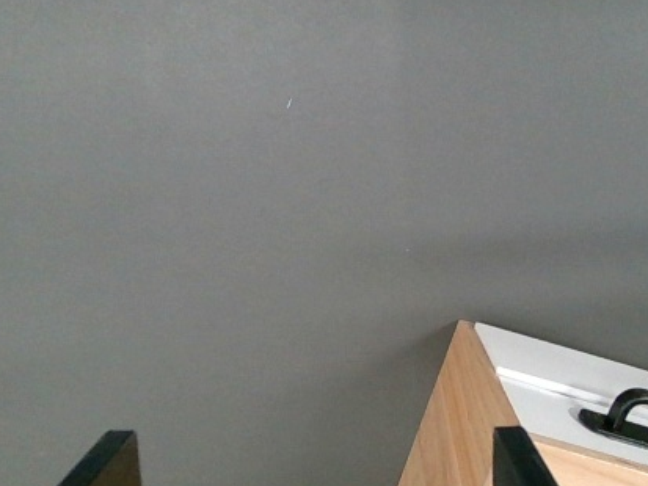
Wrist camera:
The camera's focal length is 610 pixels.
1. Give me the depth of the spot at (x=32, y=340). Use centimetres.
60.8 cm.
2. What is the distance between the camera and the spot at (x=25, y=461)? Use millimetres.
640 mm.
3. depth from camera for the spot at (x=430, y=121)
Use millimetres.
533 mm.
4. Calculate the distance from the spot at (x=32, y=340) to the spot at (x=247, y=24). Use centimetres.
36.9 cm.
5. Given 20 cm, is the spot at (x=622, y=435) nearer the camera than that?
No.
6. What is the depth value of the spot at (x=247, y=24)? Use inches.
20.7 in.
